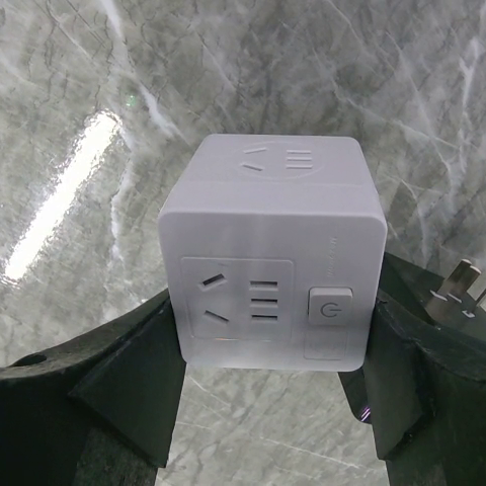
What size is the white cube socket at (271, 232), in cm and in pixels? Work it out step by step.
Physical span ~ 8.1 cm
Edge pixels: (268, 367), (274, 136)
Span in the image = sqrt((274 - 268)**2 + (367 - 136)**2) = 231 px
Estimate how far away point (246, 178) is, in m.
0.115
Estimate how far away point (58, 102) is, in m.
0.149
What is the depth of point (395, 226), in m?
0.199
